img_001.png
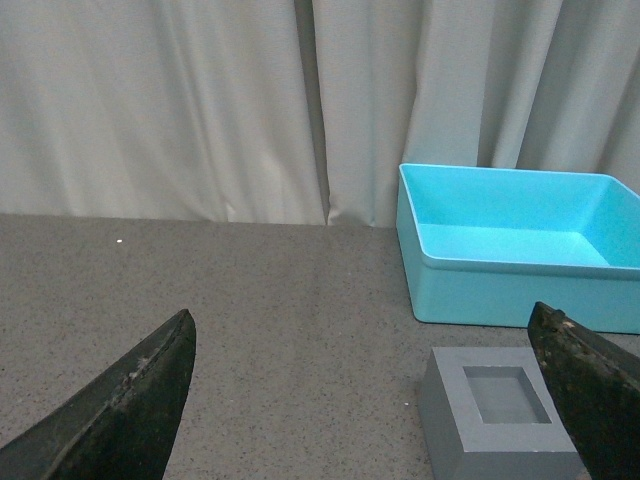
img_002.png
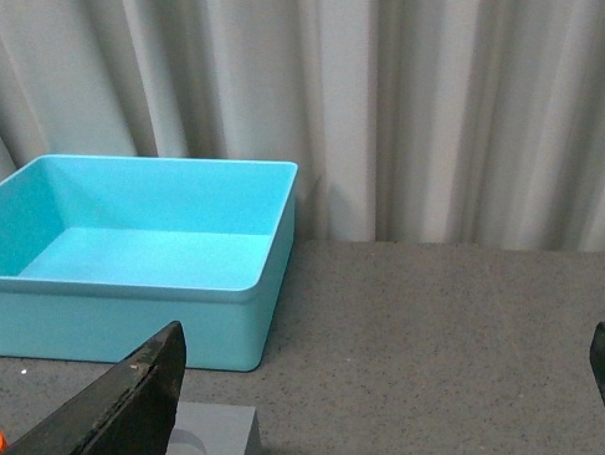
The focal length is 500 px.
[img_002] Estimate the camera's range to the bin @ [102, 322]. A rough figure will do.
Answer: 42 centimetres
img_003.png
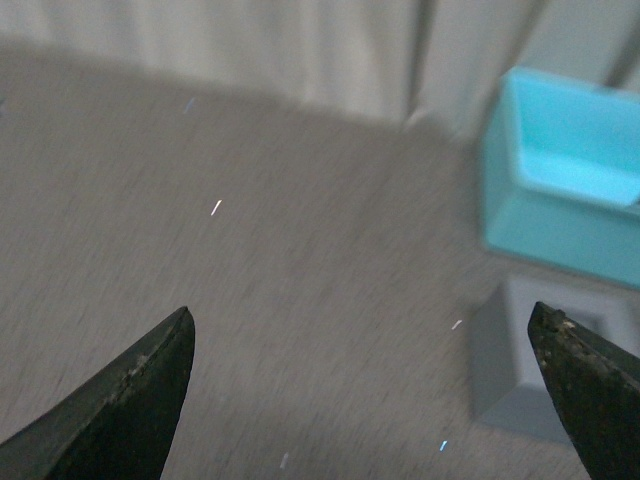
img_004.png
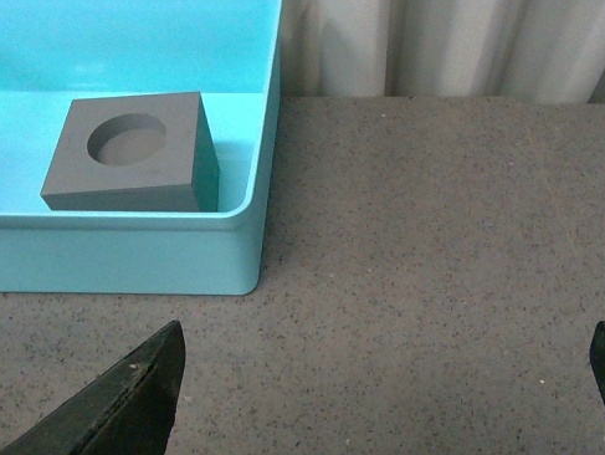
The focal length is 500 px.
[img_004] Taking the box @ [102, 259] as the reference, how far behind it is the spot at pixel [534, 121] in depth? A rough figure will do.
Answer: 14 centimetres
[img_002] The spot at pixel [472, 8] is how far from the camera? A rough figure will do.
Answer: 47 centimetres
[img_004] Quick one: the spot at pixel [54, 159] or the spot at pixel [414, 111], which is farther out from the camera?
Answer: the spot at pixel [414, 111]
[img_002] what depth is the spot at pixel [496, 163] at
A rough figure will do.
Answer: 60 centimetres
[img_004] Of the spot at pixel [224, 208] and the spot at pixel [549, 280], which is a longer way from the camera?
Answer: the spot at pixel [224, 208]
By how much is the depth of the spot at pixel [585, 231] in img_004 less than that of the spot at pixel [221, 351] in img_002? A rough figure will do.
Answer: 6 centimetres
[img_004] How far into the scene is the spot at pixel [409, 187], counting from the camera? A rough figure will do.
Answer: 40 centimetres
